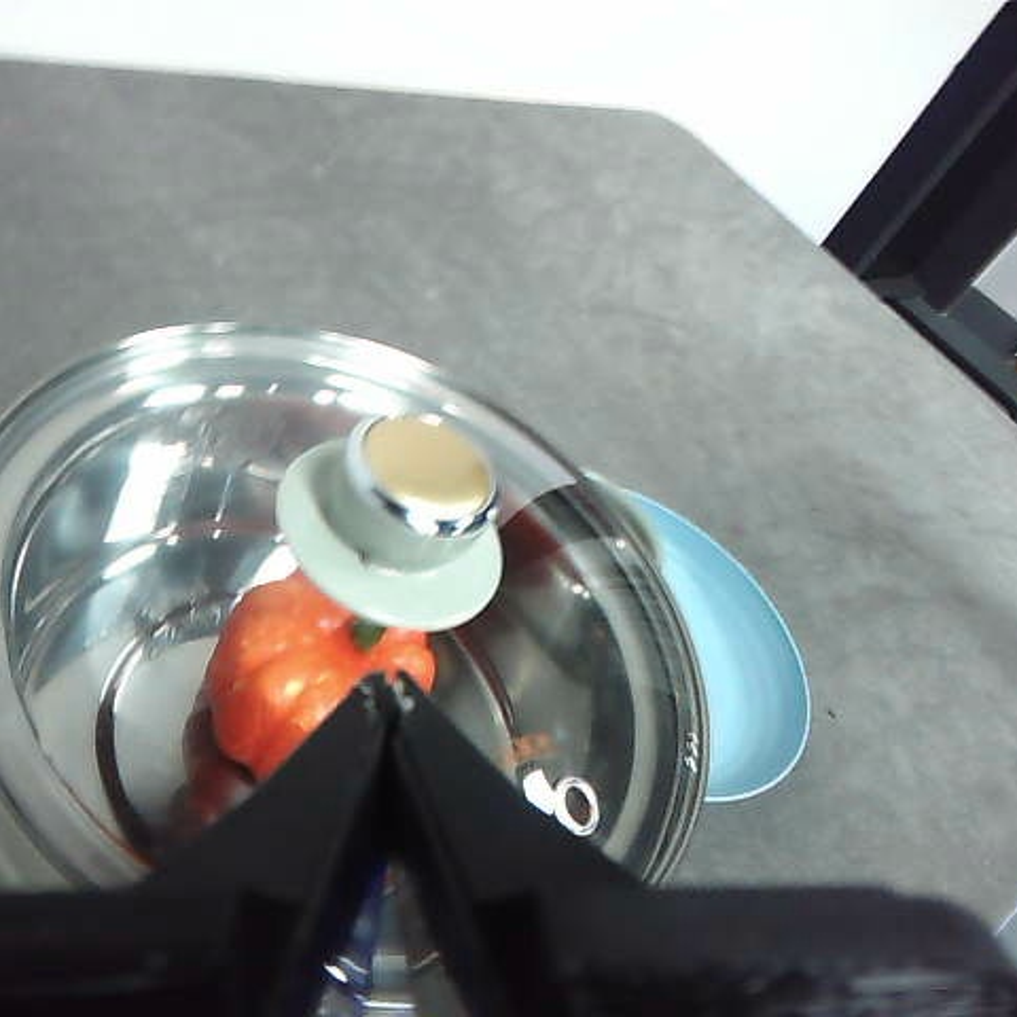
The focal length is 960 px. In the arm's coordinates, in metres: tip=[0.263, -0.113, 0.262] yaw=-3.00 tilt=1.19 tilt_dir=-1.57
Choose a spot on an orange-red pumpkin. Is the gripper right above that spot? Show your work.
Orange-red pumpkin: pixel (297, 668)
Spot straight below the gripper: below the picture
Error right in the picture ≈ 0.018 m
Error up in the picture ≈ 0.115 m
Picture right, in the arm's axes = (cos(yaw), sin(yaw)) = (cos(-3.00), sin(-3.00)) = (-0.990, -0.141)
Picture up, in the arm's axes = (-sin(yaw), cos(yaw)) = (0.141, -0.990)
Move = error right × picture right + error up × picture up = 0.018 × (-0.990, -0.141) + 0.115 × (0.141, -0.990) = (-0.002, -0.116) m
Target = tip + move = (0.263, -0.113) + (-0.002, -0.116) = (0.261, -0.229) m
Distance to move = √((-0.002)² + (-0.116)²) = 0.116 m
Lined up (within 0.02 m)? 0.116 ≥ 0.02, so no
